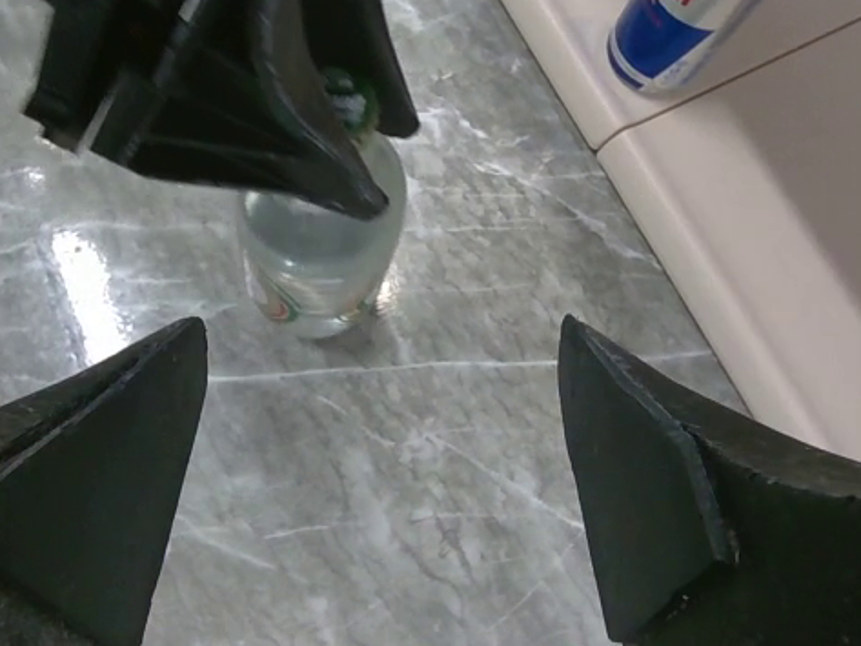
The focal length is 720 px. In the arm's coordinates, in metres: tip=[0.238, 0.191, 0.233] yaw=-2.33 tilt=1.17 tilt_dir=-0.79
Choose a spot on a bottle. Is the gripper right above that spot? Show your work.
Bottle: pixel (317, 253)
Going straight down, the gripper lands at: (360, 414)
Error right in the image ≈ -0.018 m
Error up in the image ≈ 0.045 m
Image right, in the arm's axes = (cos(yaw), sin(yaw)) = (cos(-2.33), sin(-2.33)) = (-0.688, -0.725)
Image up, in the arm's axes = (-sin(yaw), cos(yaw)) = (0.725, -0.688)
Move = error right × image right + error up × image up = -0.018 × (-0.688, -0.725) + 0.045 × (0.725, -0.688) = (0.045, -0.018) m
Target = tip + move = (0.238, 0.191) + (0.045, -0.018) = (0.283, 0.173) m
Distance to move = √(0.045² + (-0.018)²) = 0.048 m
Lined up (within 0.02 m)? 0.048 ≥ 0.02, so no
